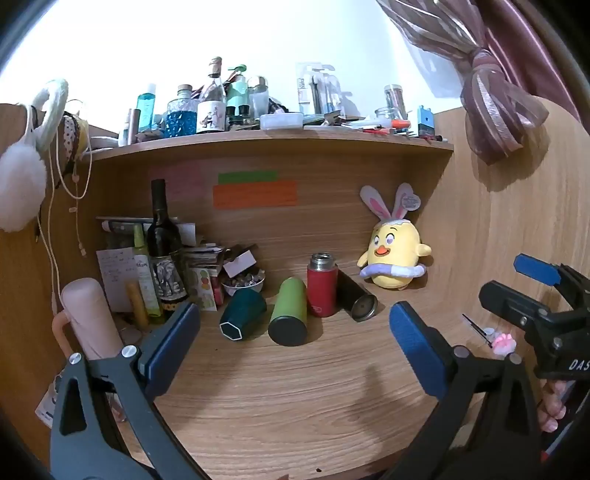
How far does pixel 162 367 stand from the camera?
0.065 meters

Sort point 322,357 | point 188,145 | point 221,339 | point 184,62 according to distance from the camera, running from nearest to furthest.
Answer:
1. point 188,145
2. point 322,357
3. point 221,339
4. point 184,62

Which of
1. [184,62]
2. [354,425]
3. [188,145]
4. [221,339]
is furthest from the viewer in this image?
[184,62]

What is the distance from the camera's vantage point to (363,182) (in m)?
0.596

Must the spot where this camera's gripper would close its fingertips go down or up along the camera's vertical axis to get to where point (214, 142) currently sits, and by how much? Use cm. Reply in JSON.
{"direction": "up", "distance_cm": 18.6}

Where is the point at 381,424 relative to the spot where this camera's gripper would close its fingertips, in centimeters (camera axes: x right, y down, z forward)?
(10.6, 19.1, 6.1)

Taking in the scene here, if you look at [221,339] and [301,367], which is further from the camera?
[221,339]

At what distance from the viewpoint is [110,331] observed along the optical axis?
0.252m

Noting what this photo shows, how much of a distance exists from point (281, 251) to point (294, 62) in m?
0.542

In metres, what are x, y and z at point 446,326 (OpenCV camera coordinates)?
(0.310, 0.176, 0.361)

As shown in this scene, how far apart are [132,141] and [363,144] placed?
0.435 m

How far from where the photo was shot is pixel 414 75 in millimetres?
483

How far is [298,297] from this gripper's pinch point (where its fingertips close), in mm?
308

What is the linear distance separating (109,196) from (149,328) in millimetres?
318

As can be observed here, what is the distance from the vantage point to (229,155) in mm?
488

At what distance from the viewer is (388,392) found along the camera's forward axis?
0.794 feet

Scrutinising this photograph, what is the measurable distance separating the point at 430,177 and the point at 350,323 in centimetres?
40.2

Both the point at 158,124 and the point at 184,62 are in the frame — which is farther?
the point at 184,62

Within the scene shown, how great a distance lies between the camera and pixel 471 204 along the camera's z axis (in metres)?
0.359

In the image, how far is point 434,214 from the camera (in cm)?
48.2

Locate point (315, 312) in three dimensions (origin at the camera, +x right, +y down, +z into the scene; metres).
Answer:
(0.043, 0.151, 0.450)

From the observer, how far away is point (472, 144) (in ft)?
0.899

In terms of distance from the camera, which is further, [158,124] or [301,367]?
[158,124]

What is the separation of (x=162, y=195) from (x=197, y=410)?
13.87 inches

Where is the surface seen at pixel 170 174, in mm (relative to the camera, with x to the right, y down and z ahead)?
(-313, -166, 495)

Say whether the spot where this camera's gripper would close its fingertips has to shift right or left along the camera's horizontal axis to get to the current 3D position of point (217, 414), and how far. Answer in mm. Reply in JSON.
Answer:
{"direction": "left", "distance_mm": 99}

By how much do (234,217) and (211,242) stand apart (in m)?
0.089
